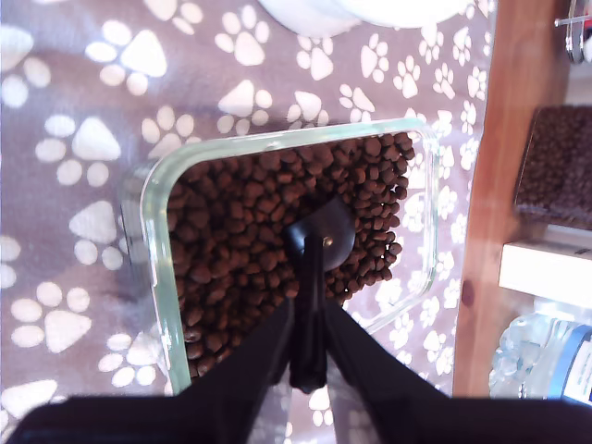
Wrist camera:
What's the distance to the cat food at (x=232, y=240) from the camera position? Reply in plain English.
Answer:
Estimated at 0.192 m.
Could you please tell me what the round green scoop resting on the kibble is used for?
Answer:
The scoop is actually black.
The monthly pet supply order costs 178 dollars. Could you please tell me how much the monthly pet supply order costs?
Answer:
The monthly pet supply order costs 178 dollars.
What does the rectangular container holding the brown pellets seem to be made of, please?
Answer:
It seems to be made of clear glass or clear plastic.
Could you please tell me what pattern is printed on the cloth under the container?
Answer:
White paw prints
